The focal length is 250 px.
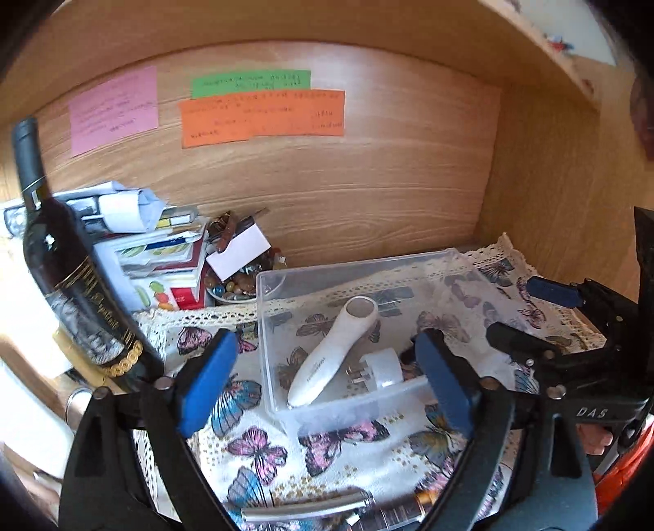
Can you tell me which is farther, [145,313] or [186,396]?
[145,313]

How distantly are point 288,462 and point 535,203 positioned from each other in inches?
19.73

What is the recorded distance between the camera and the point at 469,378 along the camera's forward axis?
71 mm

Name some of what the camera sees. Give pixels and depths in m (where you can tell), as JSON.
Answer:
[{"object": "butterfly cloth", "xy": [262, 449], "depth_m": 0.167}, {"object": "metal tube", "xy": [307, 509]}]

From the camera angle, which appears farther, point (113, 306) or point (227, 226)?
point (227, 226)

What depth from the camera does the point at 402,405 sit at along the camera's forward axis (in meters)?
0.20

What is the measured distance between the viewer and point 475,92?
0.30 meters

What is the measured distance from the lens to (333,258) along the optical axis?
408mm

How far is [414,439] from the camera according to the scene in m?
0.18

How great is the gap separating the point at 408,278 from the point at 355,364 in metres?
0.17

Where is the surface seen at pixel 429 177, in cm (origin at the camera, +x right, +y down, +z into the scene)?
(17.1, -14.6, 37.8)

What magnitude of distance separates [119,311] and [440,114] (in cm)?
48.4

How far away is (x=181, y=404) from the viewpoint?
6.0 cm

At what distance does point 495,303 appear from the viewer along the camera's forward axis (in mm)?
237

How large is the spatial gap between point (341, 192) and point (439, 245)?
0.24m

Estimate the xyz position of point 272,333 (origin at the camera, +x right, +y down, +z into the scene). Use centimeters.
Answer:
(-6.4, 8.1, 28.2)

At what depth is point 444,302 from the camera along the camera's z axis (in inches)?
13.10

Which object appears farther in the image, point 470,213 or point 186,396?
point 470,213
